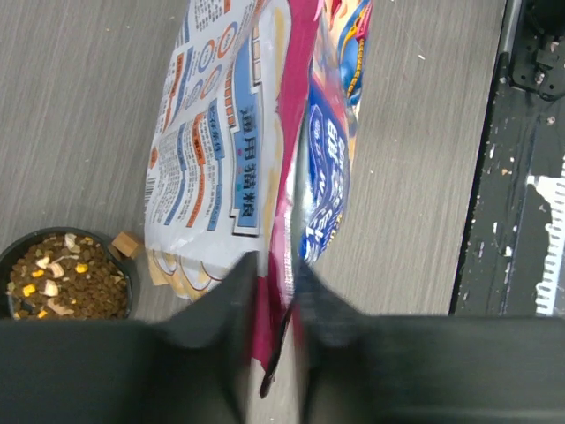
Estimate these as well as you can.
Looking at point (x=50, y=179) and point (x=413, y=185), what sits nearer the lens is point (x=50, y=179).
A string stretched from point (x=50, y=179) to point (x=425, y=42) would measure 46.3 centimeters.
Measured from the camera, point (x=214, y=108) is 20.6 centimeters away.
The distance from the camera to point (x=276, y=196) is 13.5 centimeters.
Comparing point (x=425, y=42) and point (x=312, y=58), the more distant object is point (x=425, y=42).
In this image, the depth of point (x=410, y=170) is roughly 45.7 centimeters.
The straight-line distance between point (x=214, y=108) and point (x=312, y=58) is 7.4 centimeters.
